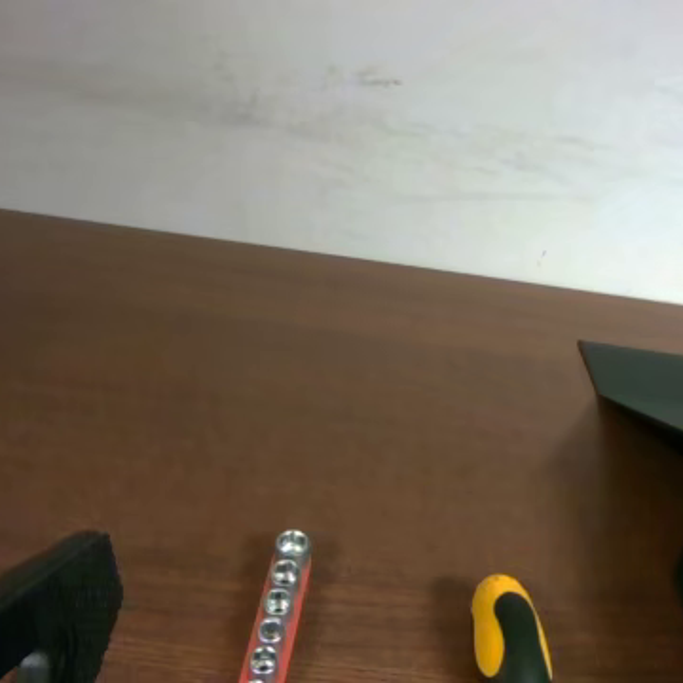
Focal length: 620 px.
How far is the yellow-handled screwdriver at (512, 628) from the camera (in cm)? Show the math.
Physical size ≈ 2.7 cm
Opposite edges: (475, 631), (542, 627)
Size in the image = √((542 − 475)² + (631 − 627)²) = 67 px
Distance = focal length × physical size ÷ size in the image = 620 × 2.7 ÷ 67 = 25.0 cm
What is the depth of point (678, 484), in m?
0.393
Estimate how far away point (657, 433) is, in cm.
43.8
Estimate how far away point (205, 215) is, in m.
0.606
